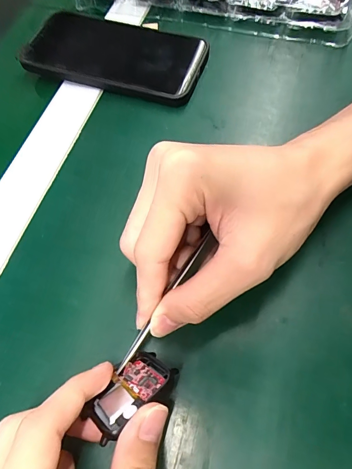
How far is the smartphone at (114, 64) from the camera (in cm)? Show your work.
Edge pixels: (33, 38), (200, 76)
True span parallel to the image plane: about 15.6 cm
Span in the image = sqrt((200 - 33)^2 + (76 - 38)^2) = 171 px
Focal length: about 340 px
Distance = focal length * true span / span in the image = 340 * 15.6 / 171 = 31.0 cm
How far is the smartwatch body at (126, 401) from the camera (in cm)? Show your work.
Edge pixels: (99, 444), (177, 368)
True span parallel to the image plane: about 5.8 cm
Span in the image = sqrt((177 - 99)^2 + (444 - 368)^2) = 109 px
Distance = focal length * true span / span in the image = 340 * 5.8 / 109 = 18.1 cm
